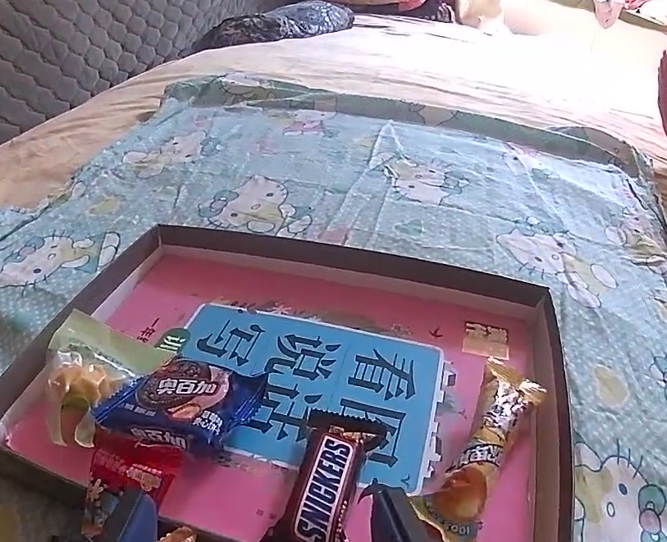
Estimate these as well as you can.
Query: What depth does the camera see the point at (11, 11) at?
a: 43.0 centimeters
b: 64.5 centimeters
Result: b
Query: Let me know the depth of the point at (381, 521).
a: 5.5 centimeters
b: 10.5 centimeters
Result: b
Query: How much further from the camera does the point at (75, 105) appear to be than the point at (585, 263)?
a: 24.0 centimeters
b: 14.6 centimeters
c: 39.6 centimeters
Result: c
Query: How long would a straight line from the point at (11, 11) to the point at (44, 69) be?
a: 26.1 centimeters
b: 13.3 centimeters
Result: b
